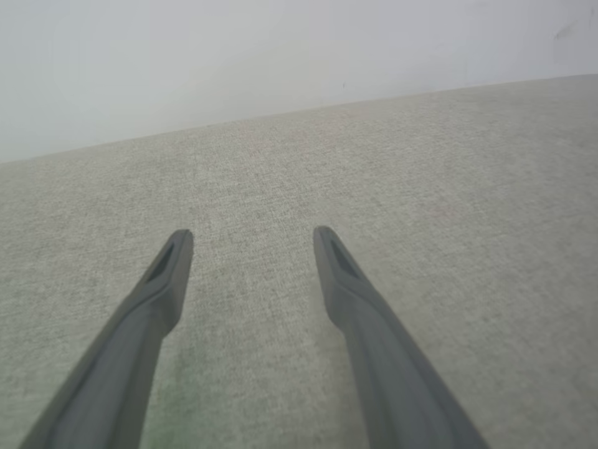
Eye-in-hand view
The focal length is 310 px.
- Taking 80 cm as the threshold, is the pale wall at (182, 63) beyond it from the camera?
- no
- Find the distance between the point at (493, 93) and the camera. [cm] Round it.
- 33 cm
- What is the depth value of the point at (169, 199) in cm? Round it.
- 18 cm
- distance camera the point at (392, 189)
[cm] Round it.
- 18 cm
